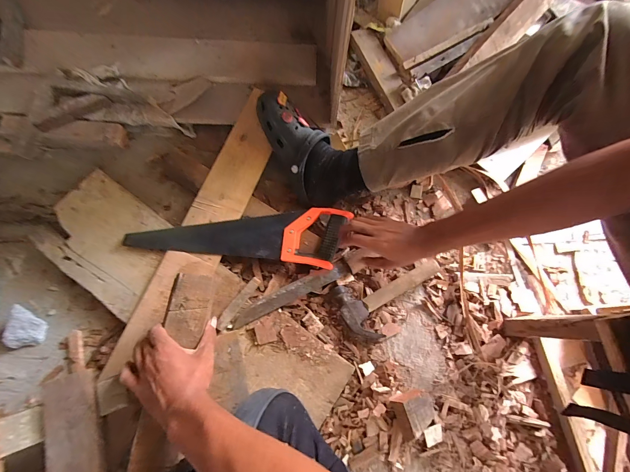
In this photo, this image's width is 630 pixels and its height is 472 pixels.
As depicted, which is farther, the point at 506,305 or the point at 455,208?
the point at 455,208

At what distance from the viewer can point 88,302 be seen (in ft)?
1.895

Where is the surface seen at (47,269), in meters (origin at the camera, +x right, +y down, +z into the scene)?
(-0.536, 0.067, 0.591)

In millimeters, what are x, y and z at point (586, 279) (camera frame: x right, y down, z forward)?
(580, 92, 630)

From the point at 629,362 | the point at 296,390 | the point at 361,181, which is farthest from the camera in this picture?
the point at 361,181

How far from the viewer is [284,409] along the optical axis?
408mm

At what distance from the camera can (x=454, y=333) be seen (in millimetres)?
582

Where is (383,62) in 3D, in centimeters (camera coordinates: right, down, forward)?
(16.6, -42.1, 71.7)

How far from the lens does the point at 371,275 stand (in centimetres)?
60.4

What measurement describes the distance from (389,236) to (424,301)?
0.635ft

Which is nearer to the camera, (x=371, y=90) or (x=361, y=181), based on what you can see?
(x=361, y=181)

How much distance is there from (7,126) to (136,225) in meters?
0.371

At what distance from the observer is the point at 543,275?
2.049 feet

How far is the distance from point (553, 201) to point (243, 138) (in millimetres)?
549

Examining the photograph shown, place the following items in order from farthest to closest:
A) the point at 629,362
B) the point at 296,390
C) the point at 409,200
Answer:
the point at 409,200, the point at 296,390, the point at 629,362

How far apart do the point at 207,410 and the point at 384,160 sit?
1.481 feet

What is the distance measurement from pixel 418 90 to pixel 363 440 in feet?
2.422

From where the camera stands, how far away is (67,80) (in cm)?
62.4

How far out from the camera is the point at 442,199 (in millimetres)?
663

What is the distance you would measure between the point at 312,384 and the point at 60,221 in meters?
0.586

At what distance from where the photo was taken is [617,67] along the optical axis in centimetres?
35.4

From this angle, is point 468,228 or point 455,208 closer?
point 468,228

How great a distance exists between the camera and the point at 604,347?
1.293 feet
